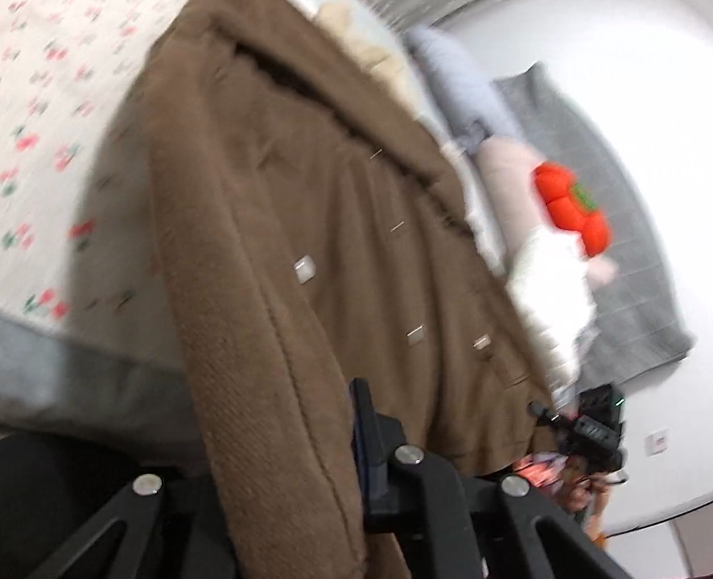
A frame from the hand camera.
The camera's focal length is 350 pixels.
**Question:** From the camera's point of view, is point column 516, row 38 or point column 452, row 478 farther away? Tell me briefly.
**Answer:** The more distant is point column 516, row 38.

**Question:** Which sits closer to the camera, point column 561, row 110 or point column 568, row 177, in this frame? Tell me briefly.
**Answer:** Point column 568, row 177, I think.

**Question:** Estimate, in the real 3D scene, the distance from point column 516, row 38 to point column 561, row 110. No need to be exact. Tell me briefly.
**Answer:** Straight line: 0.77 m.

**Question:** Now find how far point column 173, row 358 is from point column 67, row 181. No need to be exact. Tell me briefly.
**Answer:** 0.11 m or so.

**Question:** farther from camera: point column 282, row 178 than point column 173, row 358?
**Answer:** yes

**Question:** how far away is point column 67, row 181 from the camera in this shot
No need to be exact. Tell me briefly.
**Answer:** 0.13 m.

